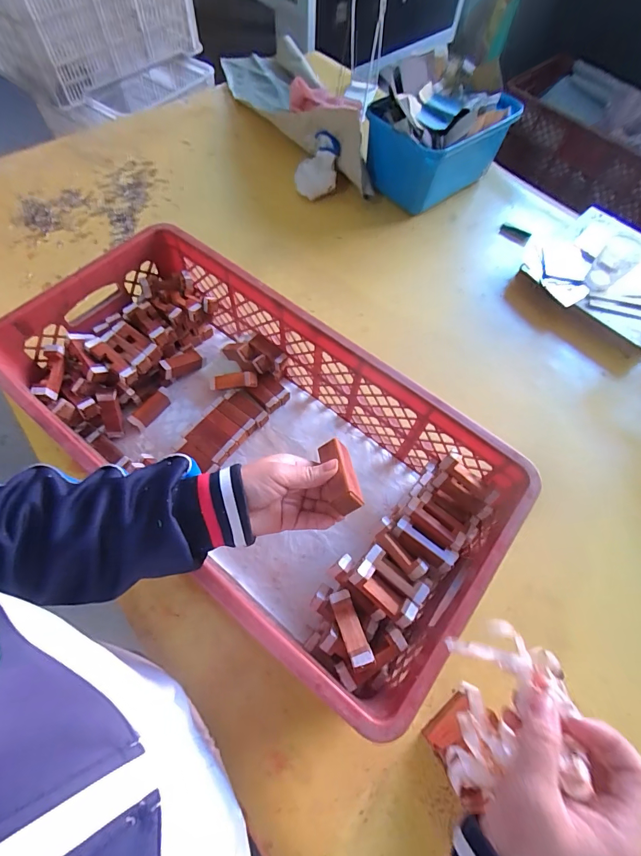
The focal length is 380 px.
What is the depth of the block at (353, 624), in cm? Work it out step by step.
Endpoints: (335, 591), (364, 666)
Actual size ≈ 8.7 cm
Size in the image = √((364 − 335)² + (666 − 591)²) = 80 px
Depth = focal length × actual size / size in the image = 380 × 8.7 / 80 = 41.3 cm
